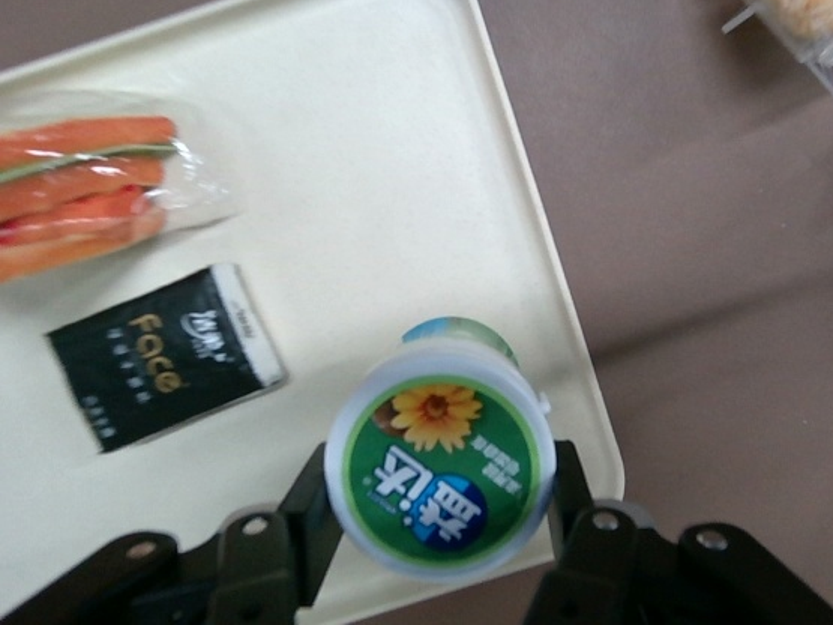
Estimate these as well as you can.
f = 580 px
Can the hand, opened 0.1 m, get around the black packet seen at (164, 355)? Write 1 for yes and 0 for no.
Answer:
1
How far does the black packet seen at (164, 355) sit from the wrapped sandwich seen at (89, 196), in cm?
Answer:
around 6.6 cm
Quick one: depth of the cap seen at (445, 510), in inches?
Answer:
around 5.3 in
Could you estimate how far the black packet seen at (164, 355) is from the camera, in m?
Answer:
around 0.226 m
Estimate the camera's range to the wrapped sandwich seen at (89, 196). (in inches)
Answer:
around 8.4 in
